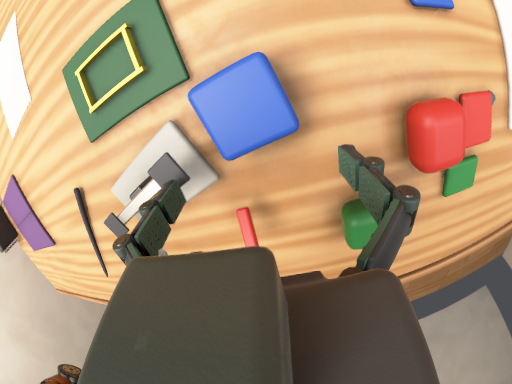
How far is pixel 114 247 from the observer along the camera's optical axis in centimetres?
10.5

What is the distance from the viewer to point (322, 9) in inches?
5.47

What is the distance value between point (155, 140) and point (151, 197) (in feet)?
0.217

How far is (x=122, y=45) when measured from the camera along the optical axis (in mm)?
159

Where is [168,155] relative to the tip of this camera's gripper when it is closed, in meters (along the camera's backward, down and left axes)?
(-0.002, -0.018, 0.079)

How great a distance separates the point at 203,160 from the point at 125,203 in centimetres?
15.2

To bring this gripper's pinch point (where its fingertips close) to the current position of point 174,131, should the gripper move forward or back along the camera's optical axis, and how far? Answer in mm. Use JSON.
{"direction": "forward", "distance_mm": 37}

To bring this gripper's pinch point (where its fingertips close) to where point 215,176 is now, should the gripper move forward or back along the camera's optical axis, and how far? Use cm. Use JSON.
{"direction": "forward", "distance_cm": 6.2}

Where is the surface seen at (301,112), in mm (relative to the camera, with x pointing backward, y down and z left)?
(-197, -80, -46)

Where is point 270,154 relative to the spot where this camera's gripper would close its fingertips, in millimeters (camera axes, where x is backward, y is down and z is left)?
(-52, -26, -15)

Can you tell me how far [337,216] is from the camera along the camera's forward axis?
0.257m

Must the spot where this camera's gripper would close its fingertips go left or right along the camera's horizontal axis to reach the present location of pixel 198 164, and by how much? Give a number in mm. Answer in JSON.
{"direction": "left", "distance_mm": 65}

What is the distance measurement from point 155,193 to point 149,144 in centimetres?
6.4

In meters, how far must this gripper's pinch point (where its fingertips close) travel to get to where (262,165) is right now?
0.062

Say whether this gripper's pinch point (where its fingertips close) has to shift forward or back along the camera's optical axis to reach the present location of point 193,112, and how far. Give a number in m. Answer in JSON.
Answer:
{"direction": "forward", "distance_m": 0.035}

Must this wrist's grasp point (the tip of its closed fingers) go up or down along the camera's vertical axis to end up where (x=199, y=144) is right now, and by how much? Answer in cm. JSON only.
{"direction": "up", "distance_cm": 3.9}

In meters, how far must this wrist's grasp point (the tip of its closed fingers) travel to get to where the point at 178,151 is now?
0.105

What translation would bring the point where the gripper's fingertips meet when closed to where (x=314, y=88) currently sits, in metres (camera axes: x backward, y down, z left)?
(-0.011, -0.087, -0.057)

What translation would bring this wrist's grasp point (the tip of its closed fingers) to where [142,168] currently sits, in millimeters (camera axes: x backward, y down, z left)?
(-64, -15, 144)

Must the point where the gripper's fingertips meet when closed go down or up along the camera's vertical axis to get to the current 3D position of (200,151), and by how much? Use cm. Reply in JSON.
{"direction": "up", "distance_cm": 3.2}
